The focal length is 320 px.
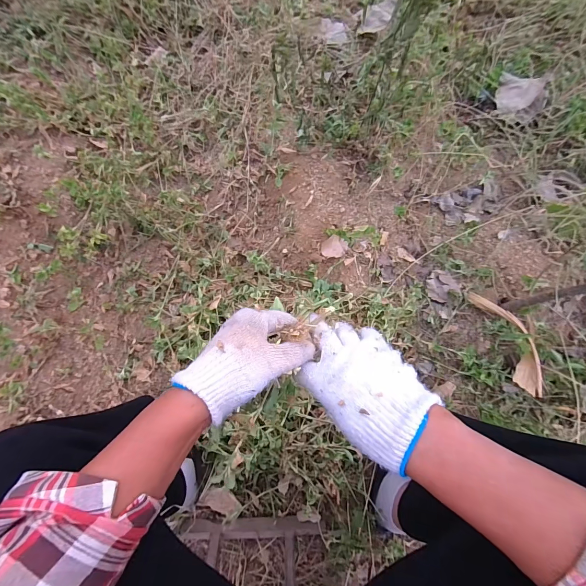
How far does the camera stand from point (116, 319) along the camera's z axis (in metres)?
0.676

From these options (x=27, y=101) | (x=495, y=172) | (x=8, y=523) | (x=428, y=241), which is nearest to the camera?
(x=8, y=523)

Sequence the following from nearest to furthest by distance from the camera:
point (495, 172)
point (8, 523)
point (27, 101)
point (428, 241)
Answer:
point (8, 523) < point (27, 101) < point (428, 241) < point (495, 172)

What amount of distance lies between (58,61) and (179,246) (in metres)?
0.500

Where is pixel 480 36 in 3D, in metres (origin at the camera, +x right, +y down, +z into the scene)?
(0.557, -0.764, 0.938)

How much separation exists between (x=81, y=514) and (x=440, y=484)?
24.7cm

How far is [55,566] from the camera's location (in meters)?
0.203

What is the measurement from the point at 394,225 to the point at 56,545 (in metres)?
0.811

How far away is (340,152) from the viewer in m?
0.760

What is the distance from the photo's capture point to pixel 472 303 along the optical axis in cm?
71.7

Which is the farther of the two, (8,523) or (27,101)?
(27,101)

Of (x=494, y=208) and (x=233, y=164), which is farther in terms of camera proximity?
(x=494, y=208)

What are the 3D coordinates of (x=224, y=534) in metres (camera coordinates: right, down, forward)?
(-0.134, 0.476, 0.621)

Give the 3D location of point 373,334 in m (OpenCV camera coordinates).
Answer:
(0.082, 0.042, 0.321)

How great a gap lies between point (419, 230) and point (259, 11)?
27.96 inches

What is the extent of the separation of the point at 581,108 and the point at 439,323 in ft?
2.125

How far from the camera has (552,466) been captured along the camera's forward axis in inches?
13.59

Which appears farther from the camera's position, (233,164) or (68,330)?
(233,164)

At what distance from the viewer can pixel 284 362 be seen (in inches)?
11.26

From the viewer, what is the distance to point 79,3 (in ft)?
2.496

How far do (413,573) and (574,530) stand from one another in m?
0.263

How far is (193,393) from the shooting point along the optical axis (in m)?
0.243

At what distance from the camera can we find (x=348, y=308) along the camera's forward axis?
68.7 centimetres
